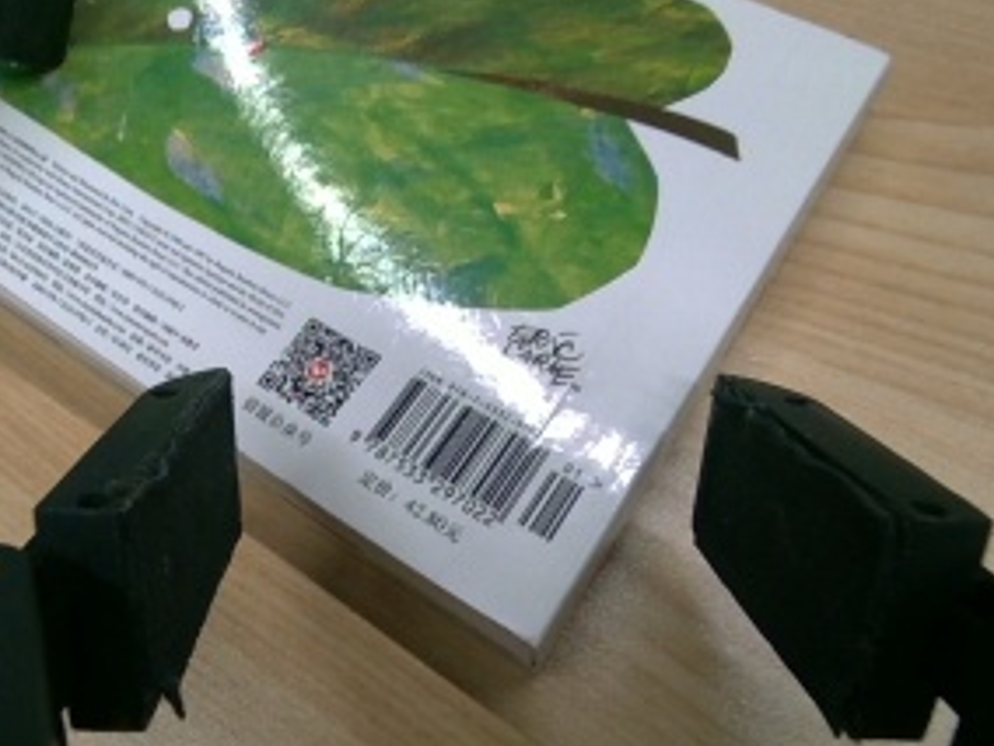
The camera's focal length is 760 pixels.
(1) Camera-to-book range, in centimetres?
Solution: Estimated at 13.5 cm.
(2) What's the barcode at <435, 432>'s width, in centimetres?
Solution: Around 1.2 cm, I'd say.
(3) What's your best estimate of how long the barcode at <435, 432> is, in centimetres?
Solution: I'd guess 2.3 cm.
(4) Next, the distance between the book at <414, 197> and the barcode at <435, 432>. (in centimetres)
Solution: Around 4.5 cm.
